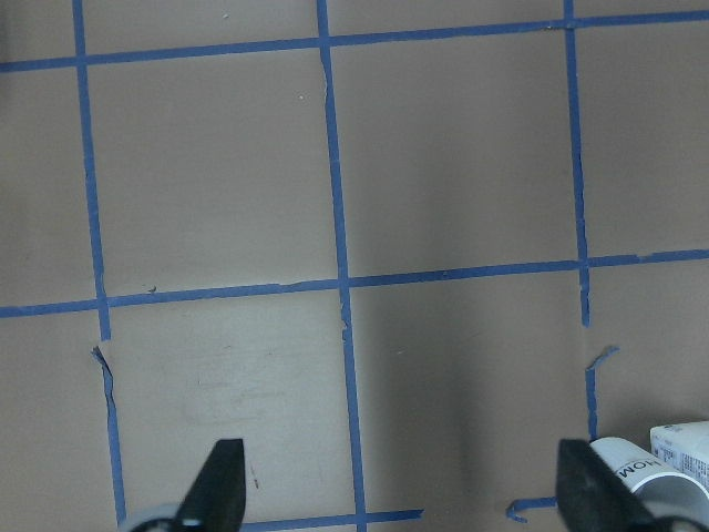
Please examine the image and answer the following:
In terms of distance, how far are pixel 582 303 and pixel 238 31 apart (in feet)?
1.415

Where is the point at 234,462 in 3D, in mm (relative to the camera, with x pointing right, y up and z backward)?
(-32, -50, -133)

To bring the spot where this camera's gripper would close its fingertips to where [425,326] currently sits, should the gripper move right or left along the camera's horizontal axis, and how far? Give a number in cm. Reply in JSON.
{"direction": "right", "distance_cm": 5.6}

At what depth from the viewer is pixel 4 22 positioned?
498mm

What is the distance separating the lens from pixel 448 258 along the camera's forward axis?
50.9 cm

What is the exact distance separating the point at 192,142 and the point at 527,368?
0.400 metres

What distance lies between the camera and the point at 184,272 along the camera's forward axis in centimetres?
50.7

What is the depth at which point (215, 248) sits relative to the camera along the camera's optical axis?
19.97 inches

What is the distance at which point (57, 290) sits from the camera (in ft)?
1.661

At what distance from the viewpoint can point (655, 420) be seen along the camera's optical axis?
0.516m

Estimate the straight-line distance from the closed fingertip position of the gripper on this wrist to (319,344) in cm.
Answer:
35.4

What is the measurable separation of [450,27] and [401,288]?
26.1 centimetres

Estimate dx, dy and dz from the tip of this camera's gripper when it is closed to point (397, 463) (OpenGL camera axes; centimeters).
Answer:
(2.7, -13.8, -35.4)

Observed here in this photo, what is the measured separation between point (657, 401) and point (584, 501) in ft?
1.523

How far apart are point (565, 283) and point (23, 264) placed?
0.536 meters

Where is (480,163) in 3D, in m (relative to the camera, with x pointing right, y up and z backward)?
(0.121, 0.103, -0.507)

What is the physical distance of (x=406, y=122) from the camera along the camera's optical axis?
0.505m

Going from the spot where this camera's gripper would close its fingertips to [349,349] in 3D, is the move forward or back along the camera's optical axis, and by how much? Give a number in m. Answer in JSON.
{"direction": "forward", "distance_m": 0.351}

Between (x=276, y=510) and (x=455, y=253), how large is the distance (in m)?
0.313

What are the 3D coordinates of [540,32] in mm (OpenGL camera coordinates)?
(179, 231, -504)

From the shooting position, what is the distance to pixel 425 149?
50.6 centimetres

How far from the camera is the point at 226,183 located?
1.658 ft
